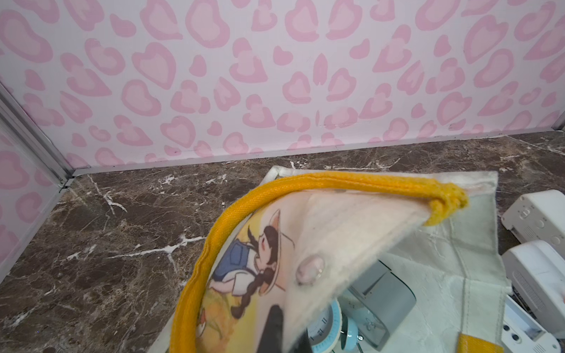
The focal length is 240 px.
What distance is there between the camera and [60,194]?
1.626 feet

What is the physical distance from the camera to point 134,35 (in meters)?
0.403

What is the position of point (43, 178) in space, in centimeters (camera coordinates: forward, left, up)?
(52.8, 52.9, -0.5)

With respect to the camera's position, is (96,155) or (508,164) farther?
(96,155)

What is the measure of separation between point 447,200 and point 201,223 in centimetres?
40.1

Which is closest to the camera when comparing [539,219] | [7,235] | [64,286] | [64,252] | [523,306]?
[523,306]

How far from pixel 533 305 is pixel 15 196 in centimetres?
86.5

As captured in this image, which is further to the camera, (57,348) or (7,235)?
(7,235)

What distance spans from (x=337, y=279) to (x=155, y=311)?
0.348m

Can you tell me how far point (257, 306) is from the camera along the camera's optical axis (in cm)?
9.9

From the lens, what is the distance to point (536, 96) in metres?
0.530

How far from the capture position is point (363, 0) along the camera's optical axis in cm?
39.5

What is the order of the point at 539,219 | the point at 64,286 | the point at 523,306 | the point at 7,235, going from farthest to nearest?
the point at 7,235
the point at 64,286
the point at 539,219
the point at 523,306

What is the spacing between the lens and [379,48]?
0.444 meters

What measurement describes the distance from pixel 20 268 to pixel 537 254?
754 millimetres

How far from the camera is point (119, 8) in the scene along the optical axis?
37.8 centimetres

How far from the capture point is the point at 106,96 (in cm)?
46.4

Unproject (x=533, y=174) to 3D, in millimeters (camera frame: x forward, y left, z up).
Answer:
(462, -493, 4)

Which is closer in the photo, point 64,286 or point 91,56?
point 64,286

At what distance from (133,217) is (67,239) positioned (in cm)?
10.8

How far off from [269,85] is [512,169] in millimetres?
513

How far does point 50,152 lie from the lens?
0.519 metres

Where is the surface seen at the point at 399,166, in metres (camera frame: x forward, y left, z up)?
(0.492, -0.243, 0.019)
